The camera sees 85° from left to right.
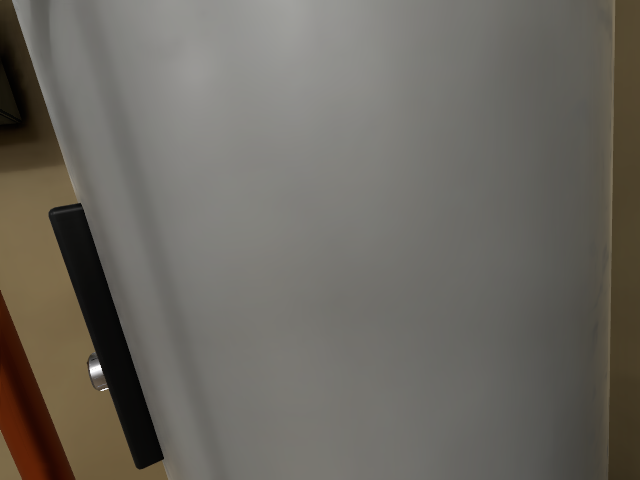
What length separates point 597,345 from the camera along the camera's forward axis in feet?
0.871

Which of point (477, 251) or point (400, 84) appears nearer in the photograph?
point (400, 84)

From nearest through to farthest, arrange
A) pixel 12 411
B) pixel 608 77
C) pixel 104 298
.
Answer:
pixel 12 411 < pixel 608 77 < pixel 104 298

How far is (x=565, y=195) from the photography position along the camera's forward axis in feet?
0.701

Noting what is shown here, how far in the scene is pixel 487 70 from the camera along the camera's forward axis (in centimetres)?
17.8

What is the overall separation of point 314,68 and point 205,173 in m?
0.079

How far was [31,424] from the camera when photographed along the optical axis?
0.173 meters

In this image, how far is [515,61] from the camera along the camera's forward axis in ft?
0.599

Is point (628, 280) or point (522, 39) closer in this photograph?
point (522, 39)

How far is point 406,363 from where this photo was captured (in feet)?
0.668

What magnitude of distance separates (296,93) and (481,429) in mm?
228

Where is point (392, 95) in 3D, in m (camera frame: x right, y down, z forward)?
(0.036, -0.071, 0.172)

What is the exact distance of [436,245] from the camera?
19.0 cm

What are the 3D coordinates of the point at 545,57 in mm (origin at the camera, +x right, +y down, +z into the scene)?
(123, -99, 190)

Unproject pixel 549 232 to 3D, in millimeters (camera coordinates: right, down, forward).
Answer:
(139, -5, 211)

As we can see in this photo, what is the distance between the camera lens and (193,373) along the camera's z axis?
23.7cm

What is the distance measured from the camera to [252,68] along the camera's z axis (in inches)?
6.71

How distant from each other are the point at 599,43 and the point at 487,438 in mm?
259

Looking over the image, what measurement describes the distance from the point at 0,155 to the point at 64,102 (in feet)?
1.783

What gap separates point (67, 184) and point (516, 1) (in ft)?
2.448

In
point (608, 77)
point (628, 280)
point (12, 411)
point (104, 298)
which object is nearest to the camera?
point (12, 411)

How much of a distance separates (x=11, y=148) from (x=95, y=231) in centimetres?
53.2

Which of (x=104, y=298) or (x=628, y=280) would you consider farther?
(x=628, y=280)
